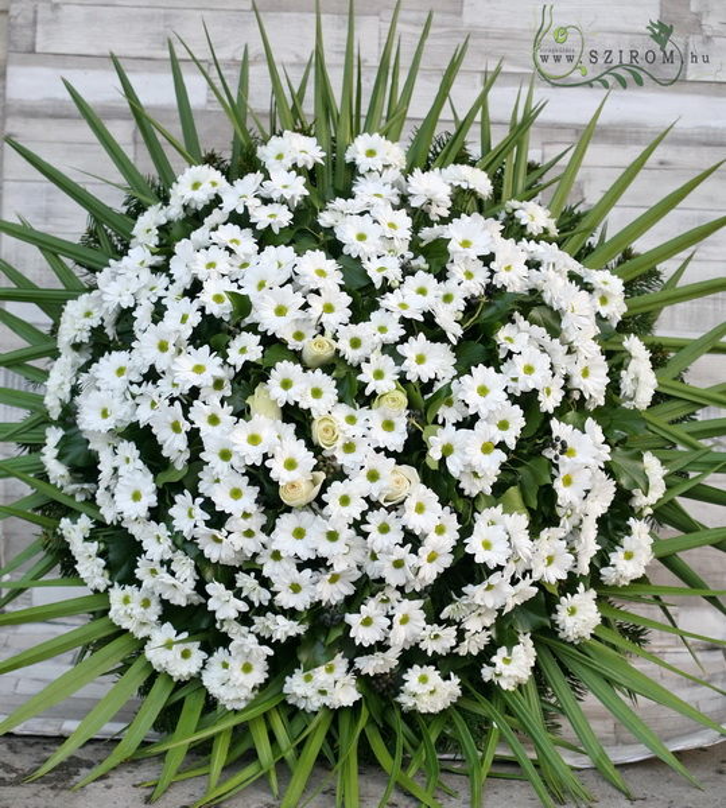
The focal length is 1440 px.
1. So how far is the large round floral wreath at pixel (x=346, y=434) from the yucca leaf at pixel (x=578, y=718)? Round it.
As the crow flies, the large round floral wreath at pixel (x=346, y=434) to the yucca leaf at pixel (x=578, y=718) is 42 centimeters.
